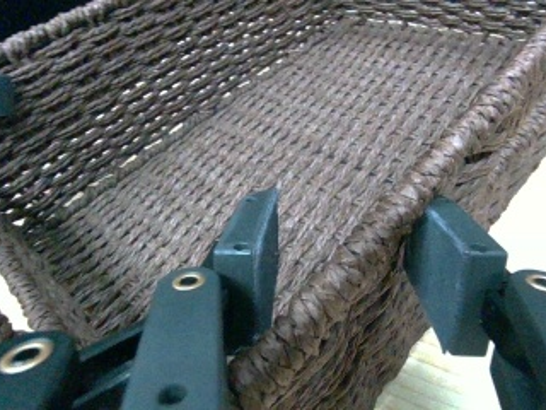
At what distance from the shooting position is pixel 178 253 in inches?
9.63

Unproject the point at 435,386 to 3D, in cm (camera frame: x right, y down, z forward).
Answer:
(7.3, 8.1, 15.9)

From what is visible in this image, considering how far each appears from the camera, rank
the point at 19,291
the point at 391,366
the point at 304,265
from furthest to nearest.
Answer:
the point at 304,265 → the point at 19,291 → the point at 391,366

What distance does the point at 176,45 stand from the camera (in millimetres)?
303

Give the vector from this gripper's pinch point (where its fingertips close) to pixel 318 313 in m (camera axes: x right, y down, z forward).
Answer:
(-0.010, 0.016, -0.034)

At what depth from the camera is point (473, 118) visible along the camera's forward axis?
102mm

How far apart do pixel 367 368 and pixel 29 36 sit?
0.262m

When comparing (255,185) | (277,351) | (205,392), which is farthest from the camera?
(255,185)

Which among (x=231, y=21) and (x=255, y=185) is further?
(x=231, y=21)

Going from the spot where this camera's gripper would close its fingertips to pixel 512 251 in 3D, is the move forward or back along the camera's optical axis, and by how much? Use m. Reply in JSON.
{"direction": "forward", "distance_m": 0.078}

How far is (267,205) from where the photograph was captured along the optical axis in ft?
0.320

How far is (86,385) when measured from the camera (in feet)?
0.210

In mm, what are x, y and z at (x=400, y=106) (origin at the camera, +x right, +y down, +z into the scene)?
(98, -75, 277)

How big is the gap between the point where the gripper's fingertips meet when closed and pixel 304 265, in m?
0.106

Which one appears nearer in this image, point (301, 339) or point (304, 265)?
point (301, 339)

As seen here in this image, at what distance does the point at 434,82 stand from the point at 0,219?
0.316 m

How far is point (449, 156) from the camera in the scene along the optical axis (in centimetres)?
8.8

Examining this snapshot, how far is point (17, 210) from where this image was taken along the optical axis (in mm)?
264

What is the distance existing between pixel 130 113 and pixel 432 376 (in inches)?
10.51

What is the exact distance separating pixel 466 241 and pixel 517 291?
0.012 m

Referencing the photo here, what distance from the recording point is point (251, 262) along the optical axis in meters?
0.075

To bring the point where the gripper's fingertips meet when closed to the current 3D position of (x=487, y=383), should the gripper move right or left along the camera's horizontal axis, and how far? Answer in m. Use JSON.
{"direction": "right", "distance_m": 0.074}

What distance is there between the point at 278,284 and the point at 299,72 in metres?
0.221

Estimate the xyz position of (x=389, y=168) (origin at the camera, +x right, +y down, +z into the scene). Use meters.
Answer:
(0.078, -0.024, 0.241)

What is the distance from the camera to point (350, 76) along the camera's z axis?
0.323m

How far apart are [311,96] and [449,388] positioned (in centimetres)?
24.4

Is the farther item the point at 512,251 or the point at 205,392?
the point at 512,251
